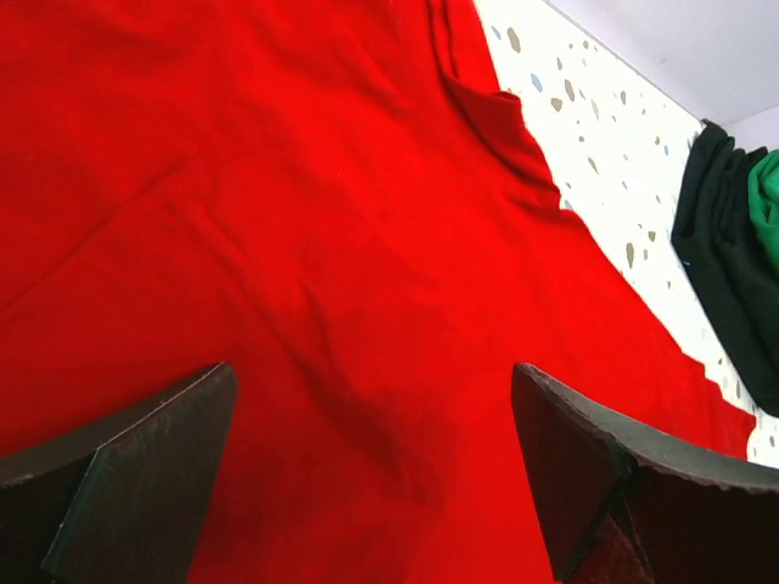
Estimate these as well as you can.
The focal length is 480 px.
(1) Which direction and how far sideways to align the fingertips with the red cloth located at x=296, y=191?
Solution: 30 mm to the left.
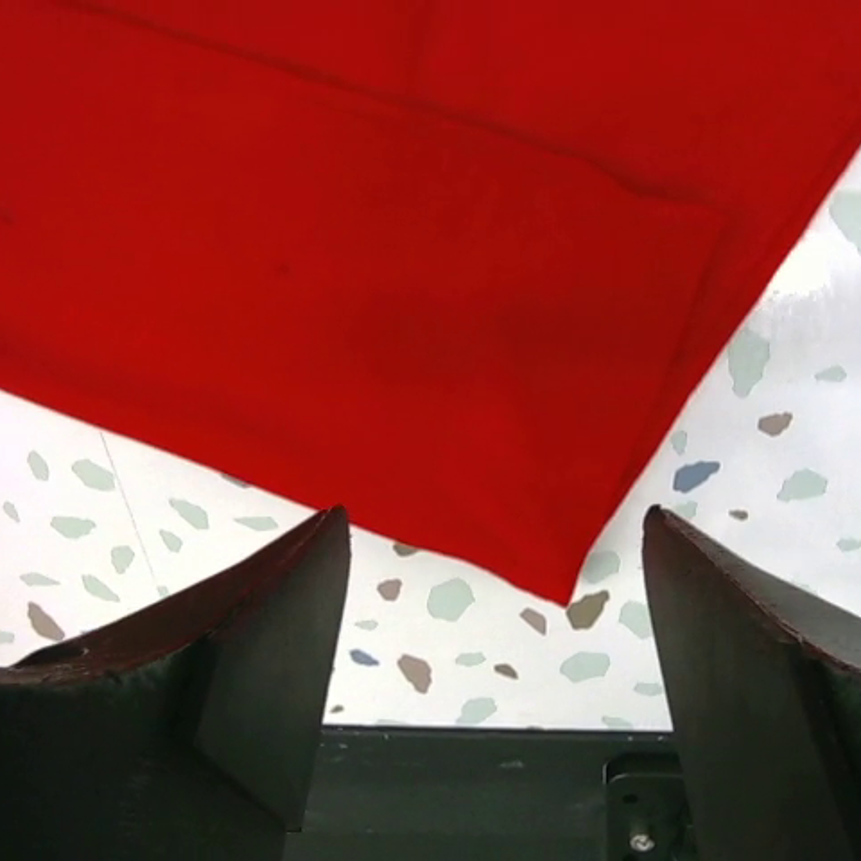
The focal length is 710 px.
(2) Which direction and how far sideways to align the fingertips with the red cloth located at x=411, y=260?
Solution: 24 mm to the left.
